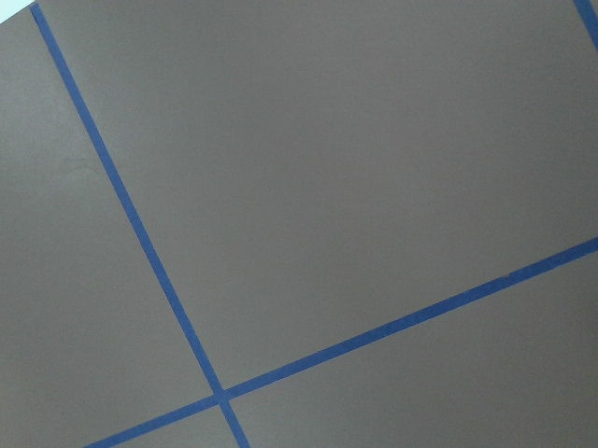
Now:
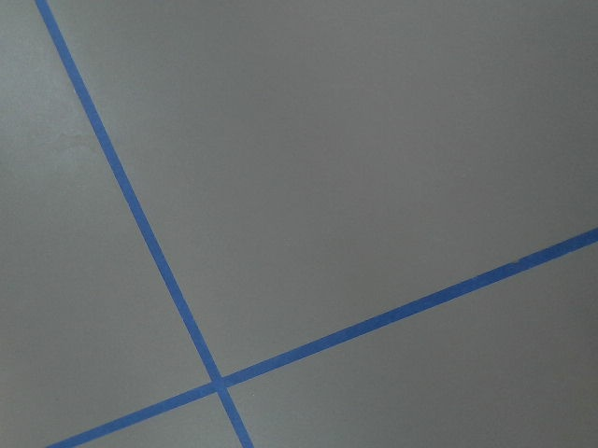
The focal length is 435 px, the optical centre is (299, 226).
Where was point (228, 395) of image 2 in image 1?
[229, 407]
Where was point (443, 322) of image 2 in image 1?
[436, 335]
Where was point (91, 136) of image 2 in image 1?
[95, 159]
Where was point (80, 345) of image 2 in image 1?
[87, 360]
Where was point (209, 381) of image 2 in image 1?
[211, 394]
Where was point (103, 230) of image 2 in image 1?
[107, 248]
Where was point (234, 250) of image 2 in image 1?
[234, 267]
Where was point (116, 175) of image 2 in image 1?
[119, 195]
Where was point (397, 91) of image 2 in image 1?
[388, 112]
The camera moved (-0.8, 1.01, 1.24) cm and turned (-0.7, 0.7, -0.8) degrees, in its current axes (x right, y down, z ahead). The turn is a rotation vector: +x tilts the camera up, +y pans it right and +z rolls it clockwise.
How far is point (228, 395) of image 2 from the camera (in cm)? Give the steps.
In image 1: (229, 407)
Lens distortion: small
Without the rotation = (229, 407) rotated by (0.7, -0.7, 0.8) degrees = (221, 400)
Disparity in x = 221 - 228 = -7 px, too small to triangulate
Depth by eye ≈ 38.5 cm
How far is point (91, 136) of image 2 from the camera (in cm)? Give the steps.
In image 1: (95, 159)
Lens distortion: small
Without the rotation = (95, 159) rotated by (0.7, -0.7, 0.8) degrees = (89, 150)
Disparity in y = 150 - 136 = 14 px
Pixels from centre = 150 - 226 = -76 px
Depth = (focal length · move down - pixels from centre · move ahead) / disparity = (435 · 1.01 - (-76) · 1.24) / 14 = (439.35 - (-94.24)) / 14 = 533.59 / 14 = 38.1 cm
